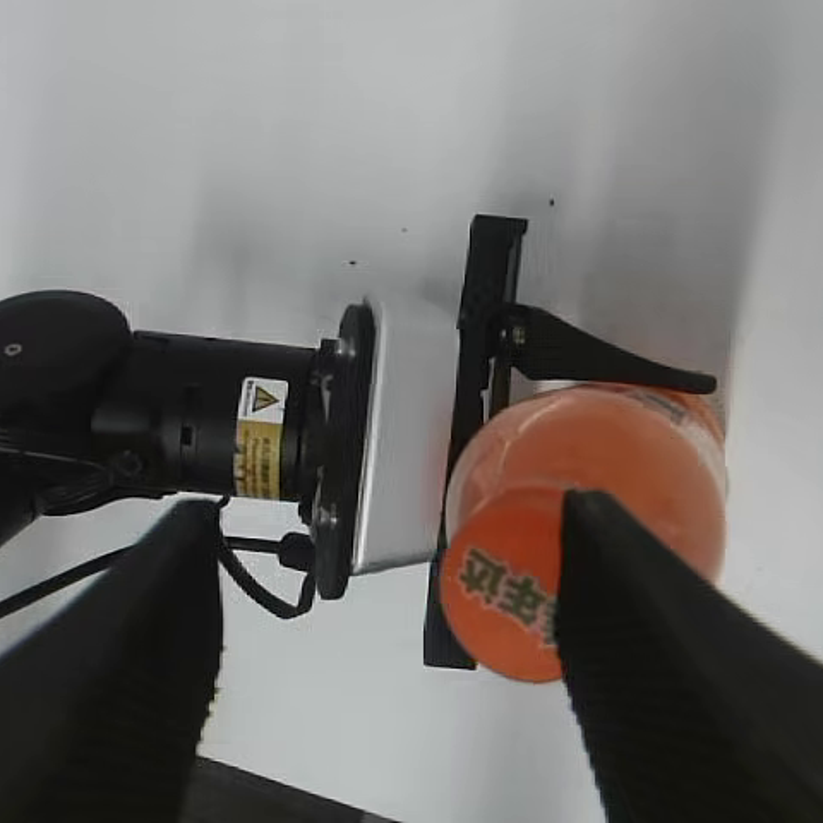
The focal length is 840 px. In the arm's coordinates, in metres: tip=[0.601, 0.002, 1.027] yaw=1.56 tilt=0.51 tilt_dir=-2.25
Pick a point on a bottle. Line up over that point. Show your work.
Bottle: at (638, 444)
Where the gripper would land: (487, 480)
Gap right in the picture ≈ 0.026 m
Gap up in the picture ≈ 0.005 m
Picture right, in the arm's axes = (cos(yaw), sin(yaw)) = (cos(1.56), sin(1.56)) = (0.011, 1.000)
Picture up, in the arm's axes = (-sin(yaw), cos(yaw)) = (-1.000, 0.011)
Move = gap right × picture right + gap up × picture up = 0.026 × (0.011, 1.000) + 0.005 × (-1.000, 0.011) = (-0.005, 0.026) m
Goal = tip + move = (0.601, 0.002) + (-0.005, 0.026) = (0.596, 0.028) m
Length of the move = √((-0.005)² + 0.026²) = 0.026 m
Lined up already (within 0.02 m)? 0.026 ≥ 0.02, so no
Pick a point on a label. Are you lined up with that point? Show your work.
Label: at (261, 412)
Where the gripper would land: (487, 480)
Gap right in the picture ≈ -0.095 m
Gap up in the picture ≈ -0.002 m
Picture right, in the arm's axes = (cos(yaw), sin(yaw)) = (cos(1.56), sin(1.56)) = (0.011, 1.000)
Picture up, in the arm's axes = (-sin(yaw), cos(yaw)) = (-1.000, 0.011)
Move = gap right × picture right + gap up × picture up = -0.095 × (0.011, 1.000) + (-0.002) × (-1.000, 0.011) = (0.001, -0.095) m
Goal = tip + move = (0.601, 0.002) + (0.001, -0.095) = (0.602, -0.093) m
Length of the move = √(0.001² + (-0.095)²) = 0.095 m
Lined up (within 0.02 m)? 0.095 ≥ 0.02, so no
